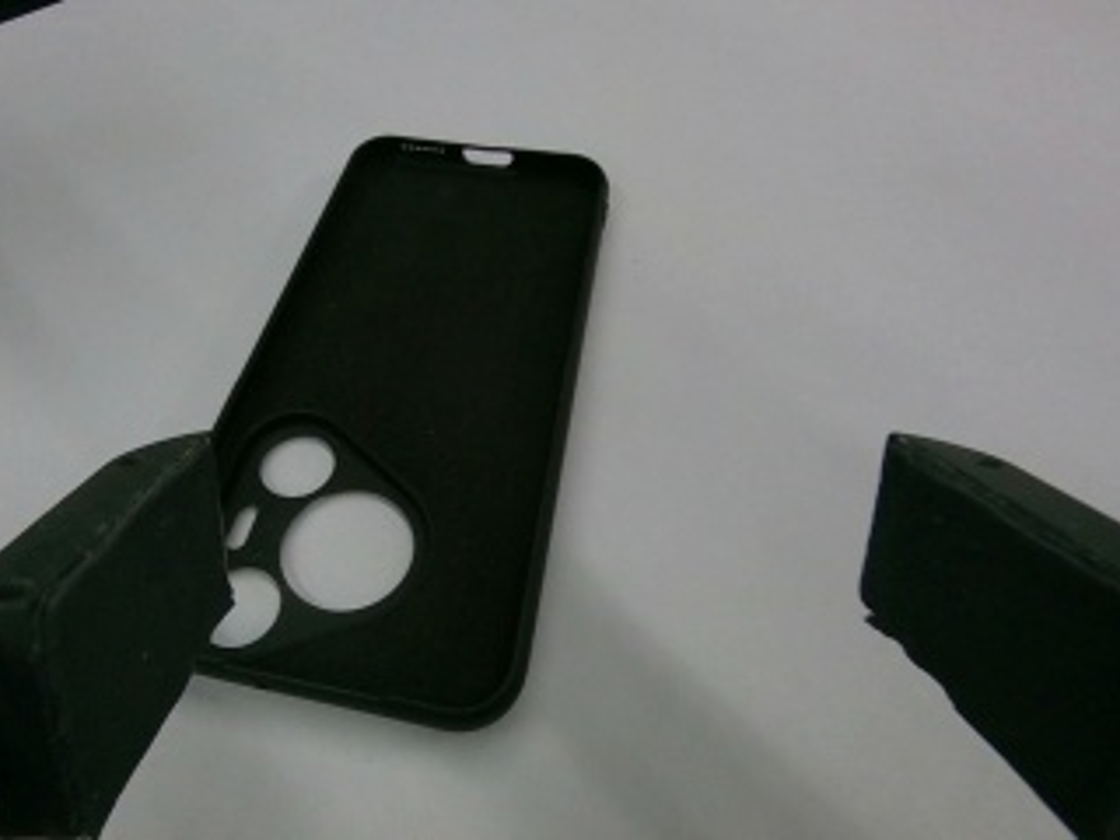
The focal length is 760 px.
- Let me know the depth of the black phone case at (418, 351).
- Around 0.196m.
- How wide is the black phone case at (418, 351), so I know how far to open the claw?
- 0.082m
